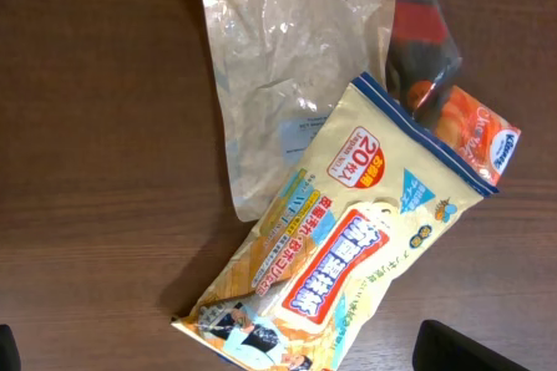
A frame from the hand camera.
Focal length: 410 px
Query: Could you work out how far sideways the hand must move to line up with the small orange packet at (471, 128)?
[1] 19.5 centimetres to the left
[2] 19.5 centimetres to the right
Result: [2] 19.5 centimetres to the right
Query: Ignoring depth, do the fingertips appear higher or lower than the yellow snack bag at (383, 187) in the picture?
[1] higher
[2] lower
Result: [2] lower
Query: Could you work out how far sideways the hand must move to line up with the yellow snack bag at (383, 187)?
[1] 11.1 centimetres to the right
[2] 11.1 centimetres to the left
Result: [1] 11.1 centimetres to the right
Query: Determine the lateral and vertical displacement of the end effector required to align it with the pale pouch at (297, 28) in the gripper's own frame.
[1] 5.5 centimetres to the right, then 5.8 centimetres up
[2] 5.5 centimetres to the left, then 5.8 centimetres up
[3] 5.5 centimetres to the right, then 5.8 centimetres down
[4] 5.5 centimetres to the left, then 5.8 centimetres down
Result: [1] 5.5 centimetres to the right, then 5.8 centimetres up
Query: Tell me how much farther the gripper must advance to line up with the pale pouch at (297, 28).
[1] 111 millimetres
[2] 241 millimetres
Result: [2] 241 millimetres
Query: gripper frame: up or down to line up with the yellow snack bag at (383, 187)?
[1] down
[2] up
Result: [1] down
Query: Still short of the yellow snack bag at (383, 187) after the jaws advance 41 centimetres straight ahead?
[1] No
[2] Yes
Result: [1] No
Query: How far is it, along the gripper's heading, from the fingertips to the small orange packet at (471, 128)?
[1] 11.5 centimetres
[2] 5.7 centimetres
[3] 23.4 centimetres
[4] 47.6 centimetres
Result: [3] 23.4 centimetres
